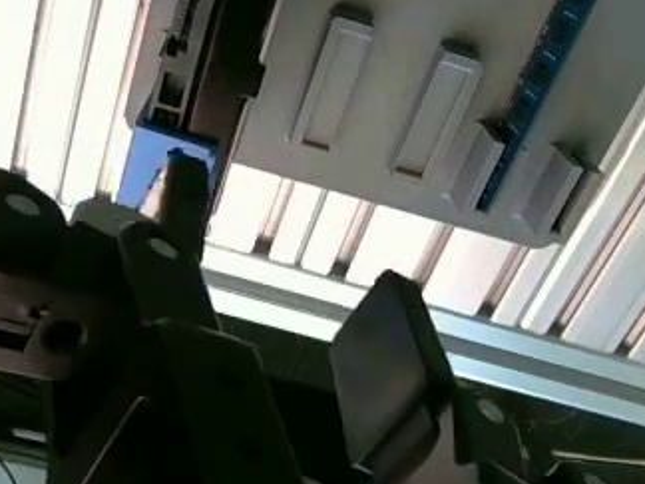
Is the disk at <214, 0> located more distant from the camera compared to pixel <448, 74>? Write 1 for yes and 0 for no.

0

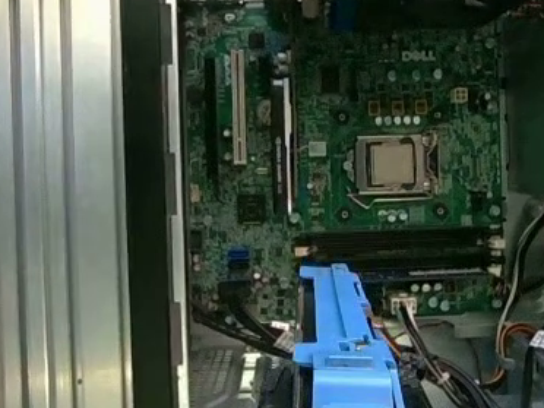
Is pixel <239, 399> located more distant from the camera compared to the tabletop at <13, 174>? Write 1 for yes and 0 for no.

0

